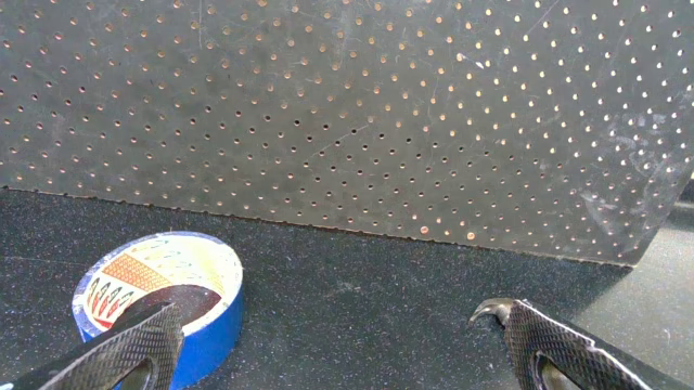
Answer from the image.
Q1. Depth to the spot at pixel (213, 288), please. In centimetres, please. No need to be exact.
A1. about 26 centimetres

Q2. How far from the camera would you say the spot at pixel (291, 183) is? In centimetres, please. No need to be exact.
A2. about 35 centimetres

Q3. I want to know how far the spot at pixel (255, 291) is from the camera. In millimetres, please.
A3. about 279 millimetres

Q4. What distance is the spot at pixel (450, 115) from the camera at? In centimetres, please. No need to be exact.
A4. about 32 centimetres

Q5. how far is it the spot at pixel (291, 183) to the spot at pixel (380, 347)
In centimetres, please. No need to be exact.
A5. about 17 centimetres

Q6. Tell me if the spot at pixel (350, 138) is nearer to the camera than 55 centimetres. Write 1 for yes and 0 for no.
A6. 1

